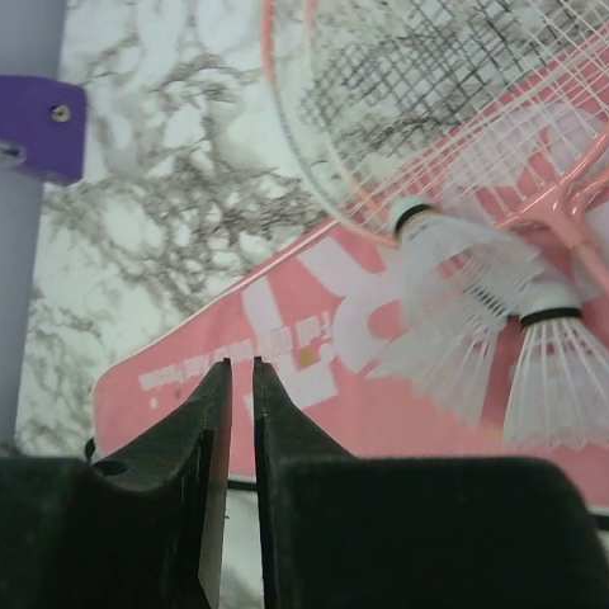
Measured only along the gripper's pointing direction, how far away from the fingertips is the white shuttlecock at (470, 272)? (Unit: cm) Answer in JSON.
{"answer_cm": 9.3}
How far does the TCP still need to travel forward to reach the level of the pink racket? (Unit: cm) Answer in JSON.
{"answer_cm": 16.9}
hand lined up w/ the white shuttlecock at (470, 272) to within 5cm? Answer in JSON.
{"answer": false}
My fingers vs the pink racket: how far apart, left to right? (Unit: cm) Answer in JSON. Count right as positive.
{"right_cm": 13.5}
